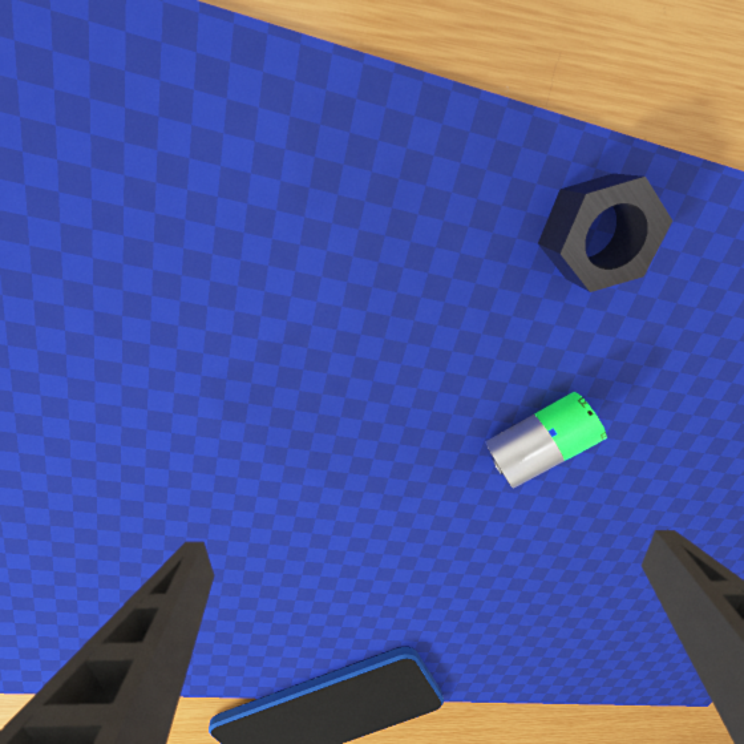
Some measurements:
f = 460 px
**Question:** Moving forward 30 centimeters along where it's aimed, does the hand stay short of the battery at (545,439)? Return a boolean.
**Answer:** false

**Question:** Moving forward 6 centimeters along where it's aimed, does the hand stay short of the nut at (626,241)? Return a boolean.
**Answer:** true

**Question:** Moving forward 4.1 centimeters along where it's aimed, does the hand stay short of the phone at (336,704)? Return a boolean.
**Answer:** true

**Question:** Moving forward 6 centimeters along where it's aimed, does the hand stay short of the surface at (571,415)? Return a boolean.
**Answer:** true

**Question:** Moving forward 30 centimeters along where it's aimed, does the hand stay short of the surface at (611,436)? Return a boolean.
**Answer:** false

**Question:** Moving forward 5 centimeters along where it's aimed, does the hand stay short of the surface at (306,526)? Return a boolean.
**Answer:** true

